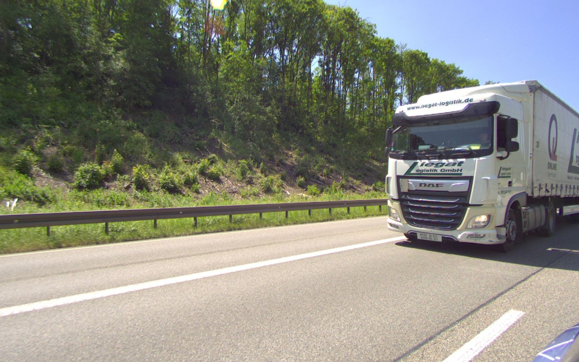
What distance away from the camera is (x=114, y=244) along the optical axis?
8.03 metres

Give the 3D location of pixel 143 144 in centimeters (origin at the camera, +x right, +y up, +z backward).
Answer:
(-1076, 255, -2520)

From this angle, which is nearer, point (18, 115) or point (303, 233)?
point (303, 233)

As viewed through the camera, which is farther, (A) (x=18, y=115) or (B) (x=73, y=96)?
(B) (x=73, y=96)

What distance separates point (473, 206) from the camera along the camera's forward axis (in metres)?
7.60

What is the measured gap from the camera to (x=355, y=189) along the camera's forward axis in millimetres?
34072

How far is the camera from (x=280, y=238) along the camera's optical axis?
934 cm

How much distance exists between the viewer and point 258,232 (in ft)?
34.3

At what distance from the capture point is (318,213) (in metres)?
15.1

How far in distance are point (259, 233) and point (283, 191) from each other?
16389mm

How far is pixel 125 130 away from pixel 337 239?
2374 centimetres

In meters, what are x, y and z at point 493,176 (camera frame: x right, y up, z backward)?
(4.12, 0.10, -7.37)

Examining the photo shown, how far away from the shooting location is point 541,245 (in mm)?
9022

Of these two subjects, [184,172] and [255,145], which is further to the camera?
[255,145]

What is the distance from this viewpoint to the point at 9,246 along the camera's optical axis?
23.0 feet

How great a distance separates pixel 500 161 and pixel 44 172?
19.7 metres

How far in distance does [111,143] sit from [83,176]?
24.3 ft

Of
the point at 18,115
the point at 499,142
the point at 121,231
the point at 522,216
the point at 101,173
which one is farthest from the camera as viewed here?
the point at 18,115

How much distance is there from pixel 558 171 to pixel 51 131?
26718 millimetres

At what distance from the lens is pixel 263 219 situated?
12465 millimetres

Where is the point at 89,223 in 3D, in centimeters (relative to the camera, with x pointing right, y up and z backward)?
(-501, -101, -845)

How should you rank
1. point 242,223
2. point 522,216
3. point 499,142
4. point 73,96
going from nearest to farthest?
point 499,142 → point 522,216 → point 242,223 → point 73,96

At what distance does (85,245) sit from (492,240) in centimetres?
898
